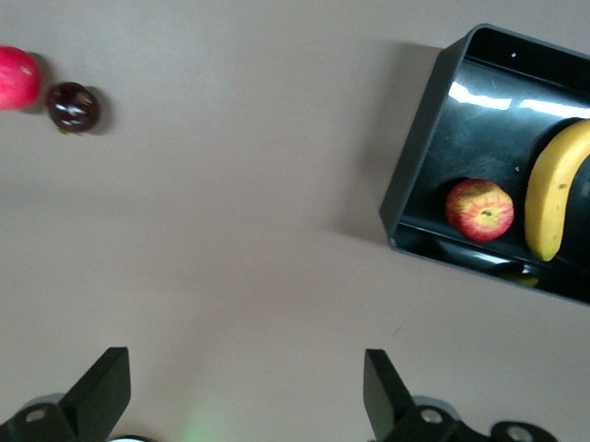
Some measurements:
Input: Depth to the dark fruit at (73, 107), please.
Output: 47 cm
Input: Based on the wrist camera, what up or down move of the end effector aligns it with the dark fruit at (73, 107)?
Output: 17 cm up
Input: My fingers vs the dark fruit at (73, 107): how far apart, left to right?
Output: 22 cm left
